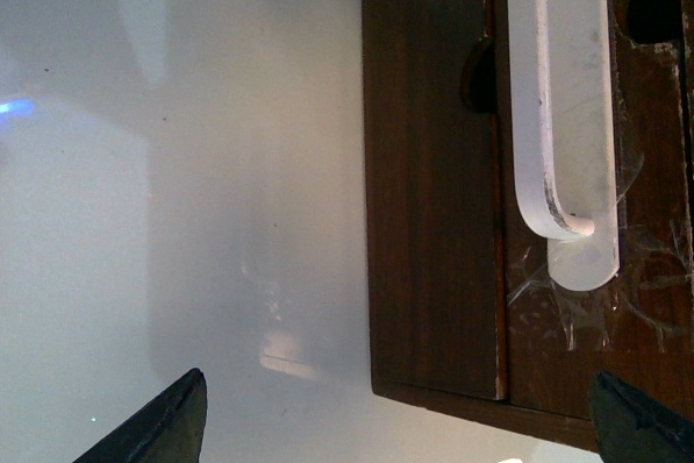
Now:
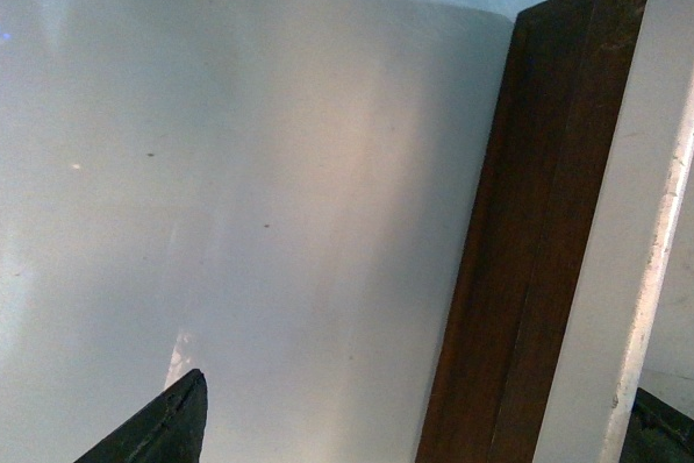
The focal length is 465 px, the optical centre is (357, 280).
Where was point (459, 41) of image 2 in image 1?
out of view
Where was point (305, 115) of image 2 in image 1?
[146, 20]
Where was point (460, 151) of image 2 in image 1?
[314, 37]
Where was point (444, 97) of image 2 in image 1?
out of view
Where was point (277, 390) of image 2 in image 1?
[182, 260]
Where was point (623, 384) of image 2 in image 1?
moved
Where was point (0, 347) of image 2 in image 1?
out of view
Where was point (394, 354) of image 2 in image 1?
[296, 222]
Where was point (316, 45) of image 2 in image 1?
out of view
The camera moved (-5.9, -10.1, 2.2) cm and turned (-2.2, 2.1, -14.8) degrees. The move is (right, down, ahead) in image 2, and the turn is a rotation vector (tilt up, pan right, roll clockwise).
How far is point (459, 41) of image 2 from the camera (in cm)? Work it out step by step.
In image 1: out of view, so can't triangulate
Estimated depth ≈ 27.4 cm
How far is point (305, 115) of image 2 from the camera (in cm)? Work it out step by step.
In image 1: (146, 20)
Lens distortion: small
Corrected for the turn = (146, 20) rotated by (2.2, -2.1, 14.8) degrees = (199, -58)
Parallax in y = -58 − 115 = -173 px
Pixels from centre = -58 − 280 = -338 px
Depth = (focal length × move down − pixels from centre × move ahead) / parallax = (465 × (-10.1) − (-338) × 2.2) / (-173) = (-4696.5 − (-743.6)) / (-173) = -3952.9 / (-173) = 22.8 cm
